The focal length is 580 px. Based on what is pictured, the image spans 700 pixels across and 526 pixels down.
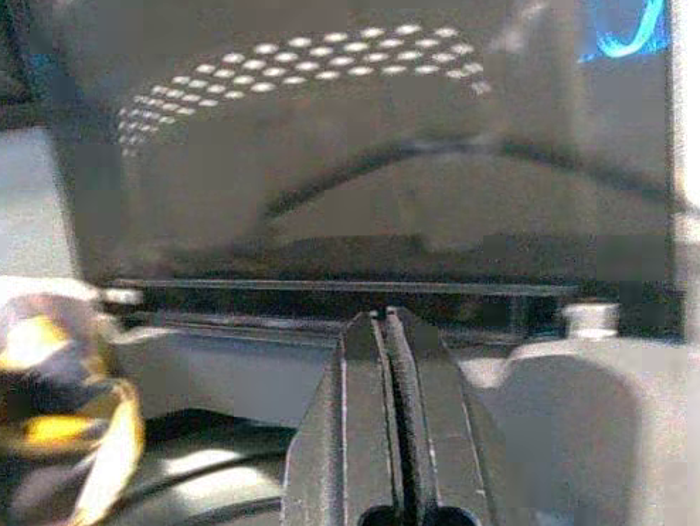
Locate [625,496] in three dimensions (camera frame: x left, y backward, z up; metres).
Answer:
(-0.095, -0.202, -0.081)

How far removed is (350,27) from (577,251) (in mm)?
160

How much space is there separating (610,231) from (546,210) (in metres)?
0.03

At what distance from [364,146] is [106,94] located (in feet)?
0.71

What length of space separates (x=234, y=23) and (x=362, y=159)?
0.11 metres

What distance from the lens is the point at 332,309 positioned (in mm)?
336

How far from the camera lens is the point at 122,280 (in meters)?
0.45

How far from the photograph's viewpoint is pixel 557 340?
25.4 centimetres

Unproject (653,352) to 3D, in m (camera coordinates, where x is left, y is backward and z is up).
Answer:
(-0.118, -0.226, -0.035)

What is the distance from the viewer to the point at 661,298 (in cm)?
24.6

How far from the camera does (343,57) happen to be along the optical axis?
0.30m

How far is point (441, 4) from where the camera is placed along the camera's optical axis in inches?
10.46

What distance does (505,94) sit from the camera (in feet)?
0.86

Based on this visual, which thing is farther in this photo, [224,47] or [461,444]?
[224,47]

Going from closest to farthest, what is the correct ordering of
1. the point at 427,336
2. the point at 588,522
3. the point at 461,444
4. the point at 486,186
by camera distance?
the point at 461,444 → the point at 427,336 → the point at 588,522 → the point at 486,186

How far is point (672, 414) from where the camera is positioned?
19.4 cm

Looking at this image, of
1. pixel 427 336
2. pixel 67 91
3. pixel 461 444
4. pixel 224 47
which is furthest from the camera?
pixel 67 91

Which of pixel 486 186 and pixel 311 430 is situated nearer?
pixel 311 430

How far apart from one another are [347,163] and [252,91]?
0.255ft

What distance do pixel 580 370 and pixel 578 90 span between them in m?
0.12

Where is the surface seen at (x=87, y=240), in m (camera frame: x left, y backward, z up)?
(0.216, -0.457, 0.019)

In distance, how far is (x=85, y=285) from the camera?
46.4 centimetres

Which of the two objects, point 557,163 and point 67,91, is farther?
point 67,91
